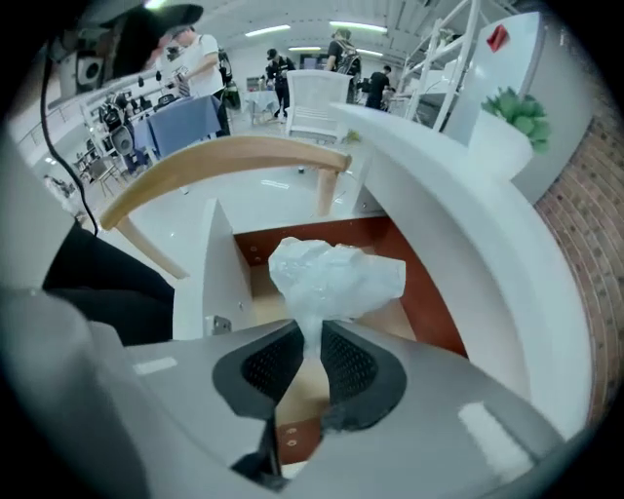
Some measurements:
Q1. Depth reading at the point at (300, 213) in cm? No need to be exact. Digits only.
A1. 128

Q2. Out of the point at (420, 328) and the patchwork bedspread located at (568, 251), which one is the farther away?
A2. no patchwork bedspread in this image

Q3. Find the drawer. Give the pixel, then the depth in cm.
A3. (219, 277), 13 cm

